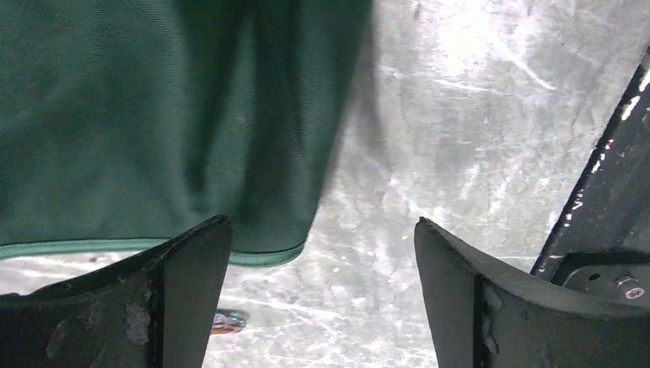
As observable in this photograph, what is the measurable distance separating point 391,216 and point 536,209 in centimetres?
7.5

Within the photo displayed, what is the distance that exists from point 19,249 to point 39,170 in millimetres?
62

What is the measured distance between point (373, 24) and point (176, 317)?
113 mm

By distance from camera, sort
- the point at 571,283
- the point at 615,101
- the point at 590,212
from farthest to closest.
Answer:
1. the point at 571,283
2. the point at 590,212
3. the point at 615,101

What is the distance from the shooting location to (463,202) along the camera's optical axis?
0.180 metres

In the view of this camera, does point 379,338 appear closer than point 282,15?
No

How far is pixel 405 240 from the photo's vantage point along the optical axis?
0.196 meters

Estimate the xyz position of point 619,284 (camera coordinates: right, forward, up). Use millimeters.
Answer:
(176, 210, -60)

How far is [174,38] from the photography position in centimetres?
12.9

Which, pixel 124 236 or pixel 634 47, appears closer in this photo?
pixel 634 47

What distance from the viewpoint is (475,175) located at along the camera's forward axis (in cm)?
16.9

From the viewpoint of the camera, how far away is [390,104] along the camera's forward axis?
0.146m

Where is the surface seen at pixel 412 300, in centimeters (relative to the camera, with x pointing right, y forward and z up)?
(5.6, 23.1, -7.4)

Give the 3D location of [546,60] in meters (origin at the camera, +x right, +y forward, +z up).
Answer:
(0.085, 0.135, 0.047)

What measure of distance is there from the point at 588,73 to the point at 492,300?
4.53 inches

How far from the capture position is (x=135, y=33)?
12.8cm

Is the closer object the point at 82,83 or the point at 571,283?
the point at 82,83

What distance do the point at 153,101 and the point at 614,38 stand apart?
177 millimetres

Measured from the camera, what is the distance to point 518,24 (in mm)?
127

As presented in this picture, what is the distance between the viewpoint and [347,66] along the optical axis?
13.4cm

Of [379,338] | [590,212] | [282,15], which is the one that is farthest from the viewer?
[379,338]

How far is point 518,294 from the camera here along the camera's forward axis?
71 millimetres

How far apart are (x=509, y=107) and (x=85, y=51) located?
164mm
